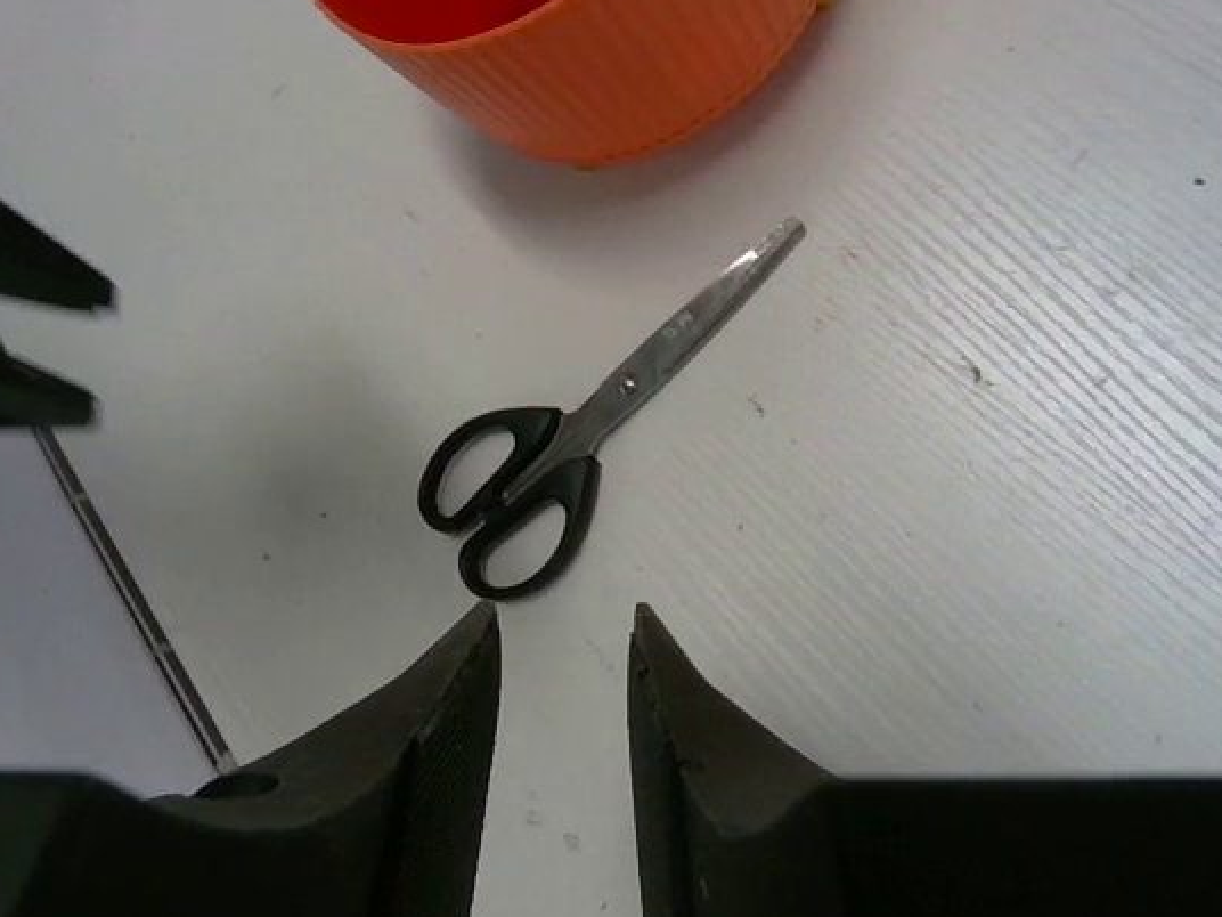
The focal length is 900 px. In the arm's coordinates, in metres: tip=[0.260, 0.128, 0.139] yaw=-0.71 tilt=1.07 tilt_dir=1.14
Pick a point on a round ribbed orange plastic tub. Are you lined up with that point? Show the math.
Round ribbed orange plastic tub: at (582, 67)
Where the gripper would land if lowered straight down: (775, 625)
Gap right in the image ~ -0.022 m
Gap up in the image ~ 0.133 m
Image right, in the arm's axes = (cos(yaw), sin(yaw)) = (cos(-0.71), sin(-0.71)) = (0.758, -0.652)
Image up, in the arm's axes = (-sin(yaw), cos(yaw)) = (0.652, 0.758)
Move = gap right * image right + gap up * image up = -0.022 * (0.758, -0.652) + 0.133 * (0.652, 0.758) = (0.070, 0.115) m
Target = tip + move = (0.260, 0.128) + (0.070, 0.115) = (0.330, 0.243) m
Length of the move = sqrt(0.070**2 + 0.115**2) = 0.135 m
Lined up (within 0.02 m)? 0.135 >= 0.02, so no
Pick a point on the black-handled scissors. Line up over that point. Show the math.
Black-handled scissors: at (550, 466)
Where the gripper would land if lowered straight down: (775, 625)
Gap right in the image ~ -0.074 m
Gap up in the image ~ 0.051 m
Image right, in the arm's axes = (cos(yaw), sin(yaw)) = (cos(-0.71), sin(-0.71)) = (0.758, -0.652)
Image up, in the arm's axes = (-sin(yaw), cos(yaw)) = (0.652, 0.758)
Move = gap right * image right + gap up * image up = -0.074 * (0.758, -0.652) + 0.051 * (0.652, 0.758) = (-0.023, 0.087) m
Target = tip + move = (0.260, 0.128) + (-0.023, 0.087) = (0.237, 0.215) m
Length of the move = sqrt((-0.023)**2 + 0.087**2) = 0.090 m
Lined up to begin with (within 0.02 m)? 0.090 >= 0.02, so no
